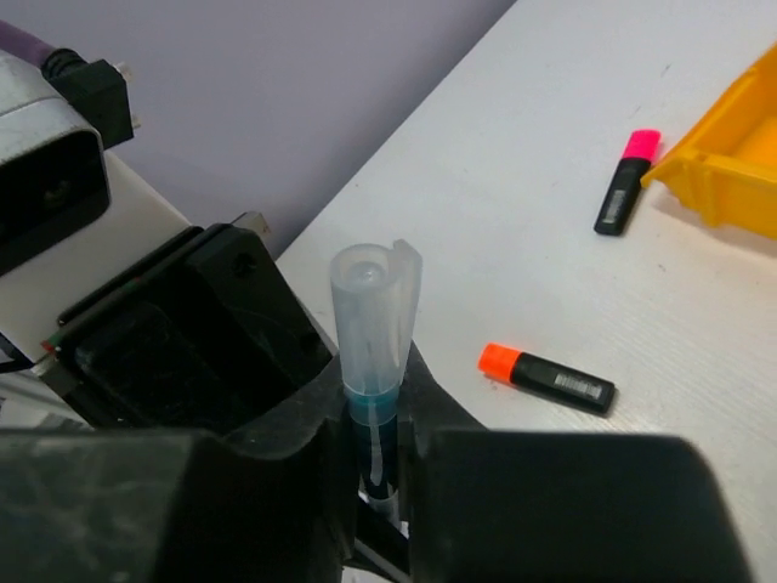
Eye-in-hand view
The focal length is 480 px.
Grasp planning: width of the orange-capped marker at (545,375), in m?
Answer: 0.026
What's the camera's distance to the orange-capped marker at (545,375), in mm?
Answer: 355
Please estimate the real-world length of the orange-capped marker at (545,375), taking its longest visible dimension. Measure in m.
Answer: 0.105
